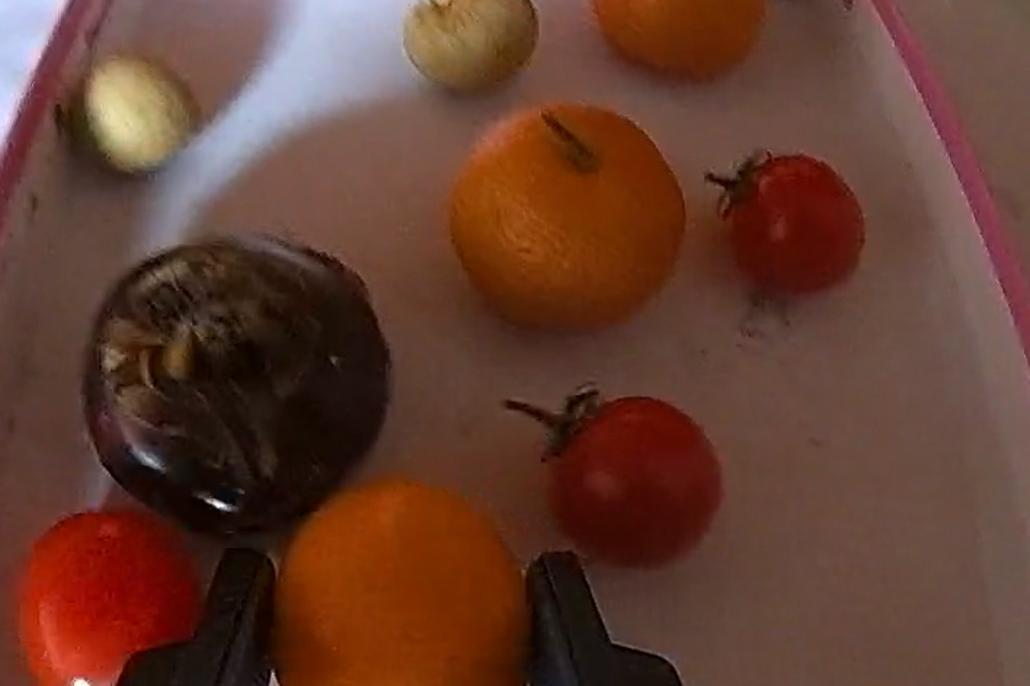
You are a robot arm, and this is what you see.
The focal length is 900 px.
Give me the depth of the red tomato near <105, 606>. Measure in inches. Its depth is about 4.1 inches.
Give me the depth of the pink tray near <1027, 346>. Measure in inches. Its depth is about 5.5 inches.
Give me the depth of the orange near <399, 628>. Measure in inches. Its depth is about 3.8 inches.
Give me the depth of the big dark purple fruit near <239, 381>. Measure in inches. Its depth is about 4.9 inches.
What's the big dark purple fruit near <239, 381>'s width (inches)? roughly 1.8 inches
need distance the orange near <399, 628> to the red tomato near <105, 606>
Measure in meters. Roughly 0.038 meters in a straight line.
